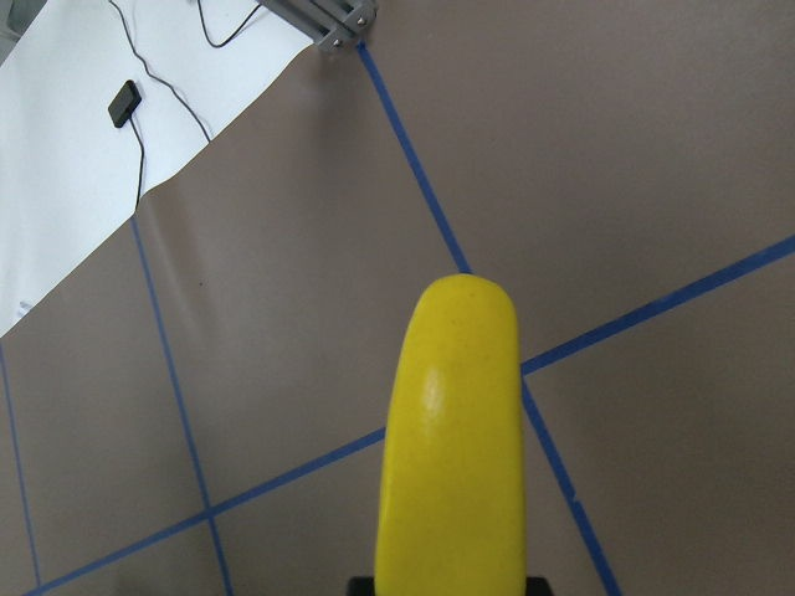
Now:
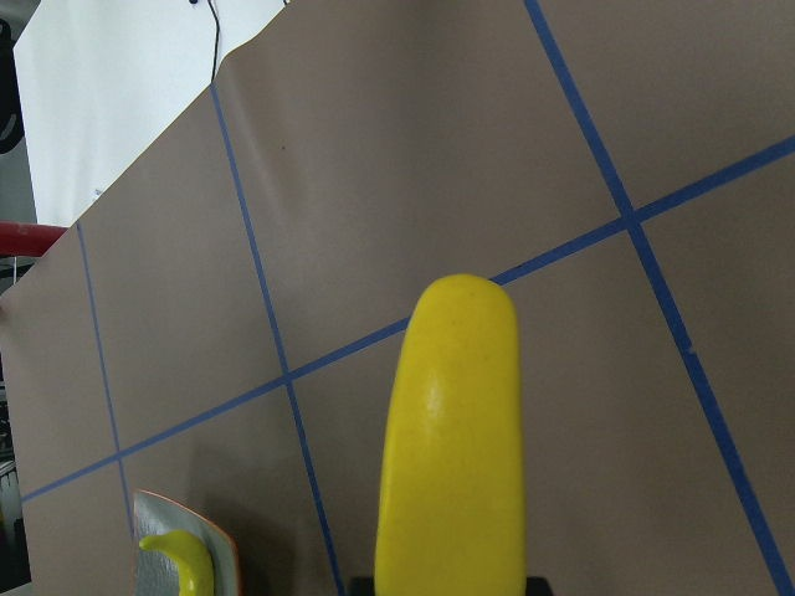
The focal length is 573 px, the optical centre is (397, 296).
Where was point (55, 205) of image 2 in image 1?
out of view
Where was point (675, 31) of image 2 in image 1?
[540, 205]
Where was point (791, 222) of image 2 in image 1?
[648, 383]
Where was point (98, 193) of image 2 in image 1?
[24, 306]
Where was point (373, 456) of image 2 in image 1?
out of view
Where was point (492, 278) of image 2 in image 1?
hidden
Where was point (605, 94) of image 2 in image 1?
[486, 256]
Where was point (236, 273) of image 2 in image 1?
[158, 404]
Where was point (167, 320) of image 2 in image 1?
[89, 449]
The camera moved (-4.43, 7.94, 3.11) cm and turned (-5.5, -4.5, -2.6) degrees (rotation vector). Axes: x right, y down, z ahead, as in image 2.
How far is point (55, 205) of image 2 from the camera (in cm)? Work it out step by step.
In image 1: out of view, so can't triangulate
Depth by eye ≈ 125.1 cm
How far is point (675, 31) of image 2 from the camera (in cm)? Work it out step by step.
In image 1: (540, 205)
Lens distortion: small
Without the rotation = (540, 205) rotated by (5.5, 4.5, 2.6) degrees = (598, 153)
Disparity in y = 153 - 31 = 122 px
Pixels from centre = 153 - 296 = -143 px
Depth = (focal length · move down - pixels from centre · move ahead) / disparity = (573 · 7.94 - (-143) · 3.11) / 122 = (4549.62 - (-444.73)) / 122 = 4994.35 / 122 = 40.9 cm
